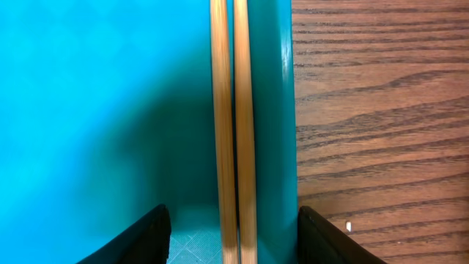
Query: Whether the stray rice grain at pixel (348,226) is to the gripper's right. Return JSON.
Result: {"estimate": true}
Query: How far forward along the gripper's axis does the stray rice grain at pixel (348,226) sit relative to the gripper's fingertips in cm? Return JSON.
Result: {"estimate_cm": 0.8}
